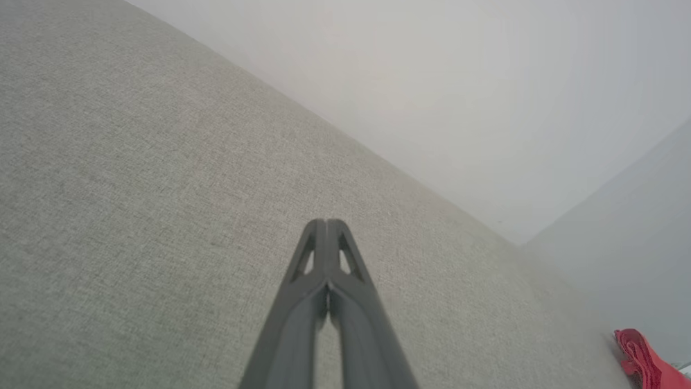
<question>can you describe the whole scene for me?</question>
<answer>a grey gripper with its fingertips together points out over a wide, plain grey textured surface. pale, bare walls meet in a corner behind it. a bit of folded red material sits at the lower right edge, and the rest of the surface looks empty.</answer>
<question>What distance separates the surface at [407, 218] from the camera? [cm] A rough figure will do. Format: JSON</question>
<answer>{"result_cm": 37}</answer>
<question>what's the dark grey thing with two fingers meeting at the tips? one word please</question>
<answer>gripper</answer>
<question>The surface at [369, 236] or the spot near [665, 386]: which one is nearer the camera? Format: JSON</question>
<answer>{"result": "surface at [369, 236]"}</answer>
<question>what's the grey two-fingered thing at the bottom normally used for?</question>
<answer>gripping and picking things up</answer>
